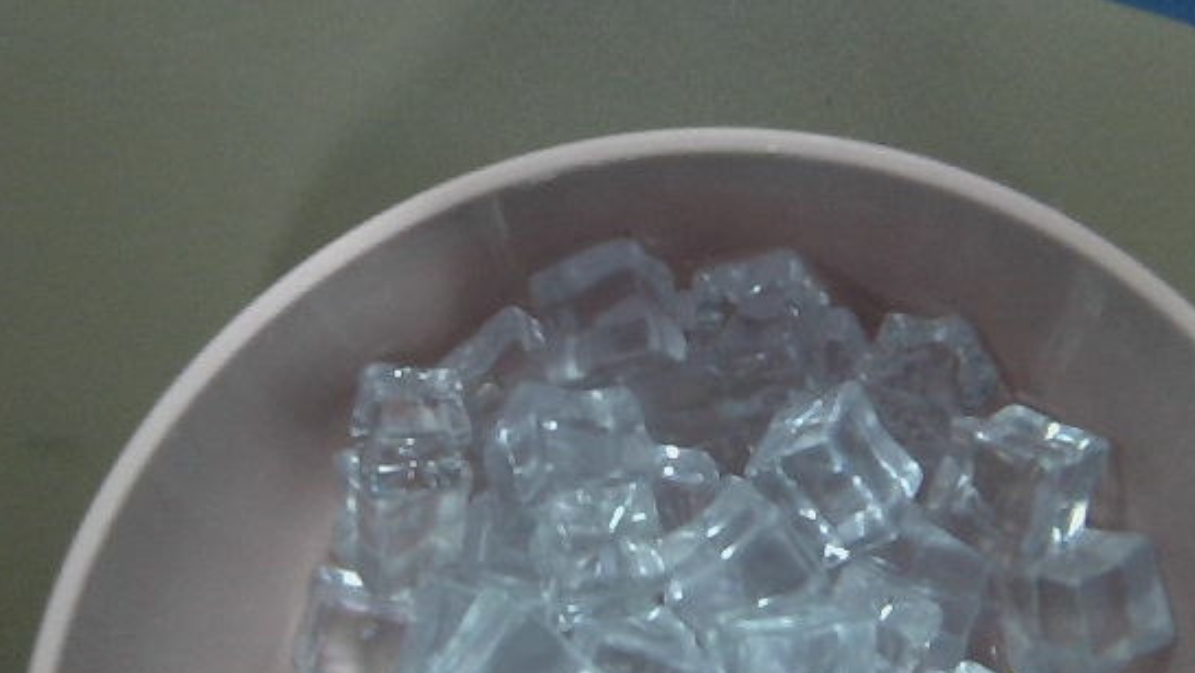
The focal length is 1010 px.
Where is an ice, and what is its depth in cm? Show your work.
Location: (825, 459)
Edges: (784, 410), (895, 528)
Apparent size = √((895 − 784)² + (528 − 410)²) = 162 px
Real size ≈ 2.9 cm
Distance = focal length × real size ÷ apparent size = 1010 × 2.9 ÷ 162 = 18.1 cm
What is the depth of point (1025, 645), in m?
0.18
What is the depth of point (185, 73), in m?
0.24
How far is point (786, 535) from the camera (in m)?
0.18
